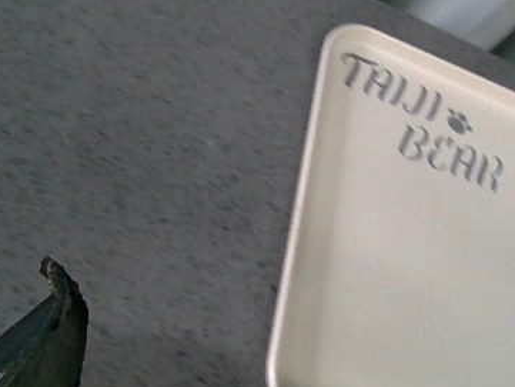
The side of the gripper that the tray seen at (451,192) is on is the right.
Measured along the approach axis, the fingertips are short of the tray by 25.2 cm.
